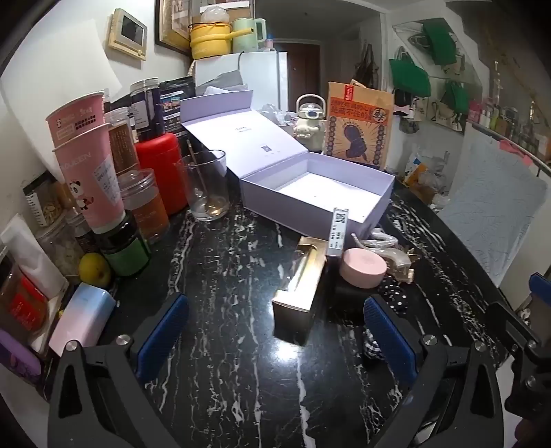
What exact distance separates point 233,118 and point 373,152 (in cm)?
34.6

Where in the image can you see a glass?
(207, 186)

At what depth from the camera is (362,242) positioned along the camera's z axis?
249 mm

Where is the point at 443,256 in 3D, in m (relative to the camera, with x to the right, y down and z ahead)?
(0.284, 0.039, 0.272)

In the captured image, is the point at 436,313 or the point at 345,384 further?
the point at 436,313

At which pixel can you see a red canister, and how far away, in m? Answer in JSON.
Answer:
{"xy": [162, 172], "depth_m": 0.327}

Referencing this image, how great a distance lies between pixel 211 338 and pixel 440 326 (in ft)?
0.887

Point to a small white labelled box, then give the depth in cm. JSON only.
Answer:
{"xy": [338, 234], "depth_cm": 19.0}

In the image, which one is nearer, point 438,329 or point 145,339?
point 145,339

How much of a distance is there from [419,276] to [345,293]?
146 mm

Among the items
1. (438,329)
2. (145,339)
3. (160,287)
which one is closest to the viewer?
(145,339)

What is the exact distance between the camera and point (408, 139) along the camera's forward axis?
1.778 metres

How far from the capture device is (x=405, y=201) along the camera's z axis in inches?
16.27

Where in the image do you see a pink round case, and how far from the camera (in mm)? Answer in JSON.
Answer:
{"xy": [363, 267], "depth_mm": 192}

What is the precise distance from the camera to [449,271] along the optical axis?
24.4 centimetres

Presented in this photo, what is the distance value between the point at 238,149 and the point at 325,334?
0.365 m

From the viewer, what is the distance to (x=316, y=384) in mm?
155

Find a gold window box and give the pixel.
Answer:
(300,286)

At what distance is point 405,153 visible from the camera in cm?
186.3

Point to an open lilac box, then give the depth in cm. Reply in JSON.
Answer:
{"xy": [320, 193], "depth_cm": 42.7}

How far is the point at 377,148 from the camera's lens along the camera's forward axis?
0.416 m

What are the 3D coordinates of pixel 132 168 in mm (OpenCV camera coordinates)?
(-226, -103, 270)

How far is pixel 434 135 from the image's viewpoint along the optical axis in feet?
5.416
